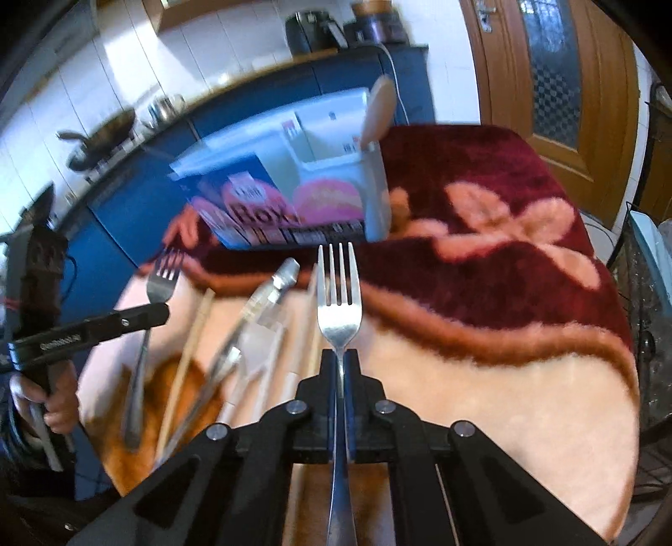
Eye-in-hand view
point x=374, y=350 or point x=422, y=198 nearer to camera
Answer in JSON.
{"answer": "point x=374, y=350"}
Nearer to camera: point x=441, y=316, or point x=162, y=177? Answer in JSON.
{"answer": "point x=441, y=316"}
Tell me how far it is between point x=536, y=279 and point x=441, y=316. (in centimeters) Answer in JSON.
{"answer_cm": 7.7}
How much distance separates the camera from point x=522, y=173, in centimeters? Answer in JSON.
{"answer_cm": 21.1}
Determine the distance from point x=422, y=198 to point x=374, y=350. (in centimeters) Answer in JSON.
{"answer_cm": 16.3}
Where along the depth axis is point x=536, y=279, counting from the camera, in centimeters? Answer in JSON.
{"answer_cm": 13.6}
